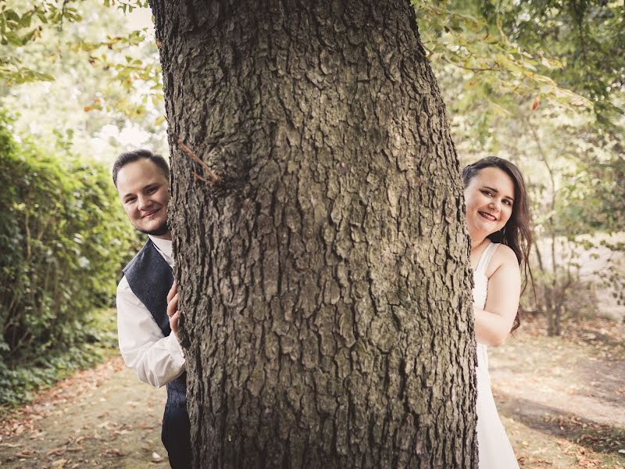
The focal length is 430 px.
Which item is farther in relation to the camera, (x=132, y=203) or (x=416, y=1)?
(x=416, y=1)

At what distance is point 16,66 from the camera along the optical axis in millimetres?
3368

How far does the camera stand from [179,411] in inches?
85.0

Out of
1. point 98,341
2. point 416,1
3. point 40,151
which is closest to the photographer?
point 416,1

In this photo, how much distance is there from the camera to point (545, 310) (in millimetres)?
9972

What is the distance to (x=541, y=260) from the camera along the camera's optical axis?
899 cm

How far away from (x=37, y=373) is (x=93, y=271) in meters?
1.82

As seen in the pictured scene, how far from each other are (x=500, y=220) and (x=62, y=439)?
15.5 ft

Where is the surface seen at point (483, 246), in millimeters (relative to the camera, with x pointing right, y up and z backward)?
(1030, -73, -2596)

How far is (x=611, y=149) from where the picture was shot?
7684 mm

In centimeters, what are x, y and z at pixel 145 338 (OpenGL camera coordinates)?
(-83, -52, -211)

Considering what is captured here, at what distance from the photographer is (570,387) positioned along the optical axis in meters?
5.90

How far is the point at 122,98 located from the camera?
14.1 feet

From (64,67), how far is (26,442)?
71.4 feet

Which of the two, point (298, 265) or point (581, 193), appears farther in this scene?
point (581, 193)

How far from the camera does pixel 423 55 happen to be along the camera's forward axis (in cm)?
143

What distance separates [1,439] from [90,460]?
1028mm

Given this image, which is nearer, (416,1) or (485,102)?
(416,1)

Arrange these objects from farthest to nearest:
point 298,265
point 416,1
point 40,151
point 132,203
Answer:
point 40,151 → point 416,1 → point 132,203 → point 298,265

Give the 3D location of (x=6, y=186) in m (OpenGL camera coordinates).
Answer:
(-3.69, 0.58, -5.03)

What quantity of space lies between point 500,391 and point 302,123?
5.76 meters

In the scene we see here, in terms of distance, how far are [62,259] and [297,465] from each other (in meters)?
6.11

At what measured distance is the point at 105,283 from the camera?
284 inches
